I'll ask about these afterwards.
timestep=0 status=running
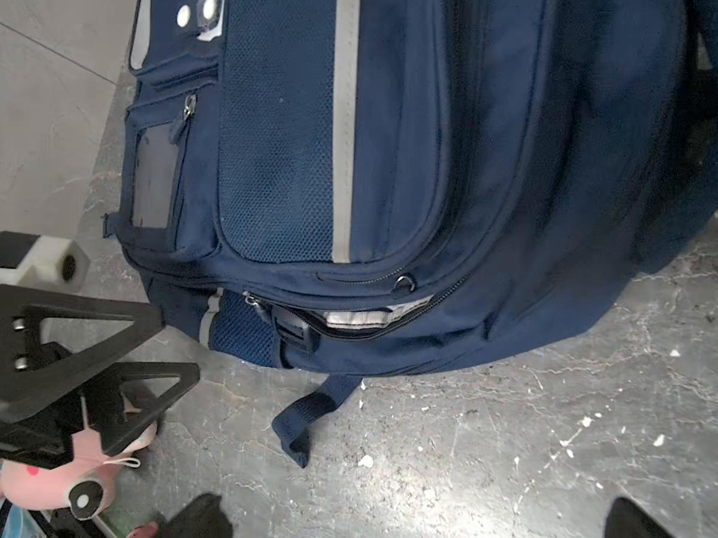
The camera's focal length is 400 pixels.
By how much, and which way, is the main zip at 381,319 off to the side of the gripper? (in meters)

Left 0.016 meters.

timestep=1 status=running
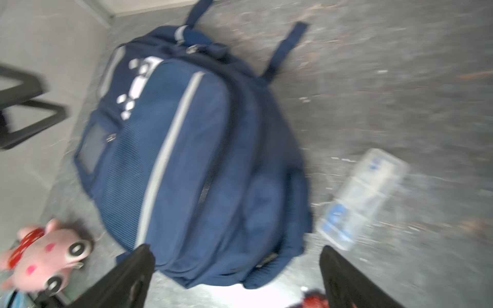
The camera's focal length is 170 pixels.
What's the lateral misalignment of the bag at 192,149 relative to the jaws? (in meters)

Left 0.047 meters.

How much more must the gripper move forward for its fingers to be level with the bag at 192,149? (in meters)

0.111 meters.

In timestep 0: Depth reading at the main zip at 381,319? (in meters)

0.209 meters.

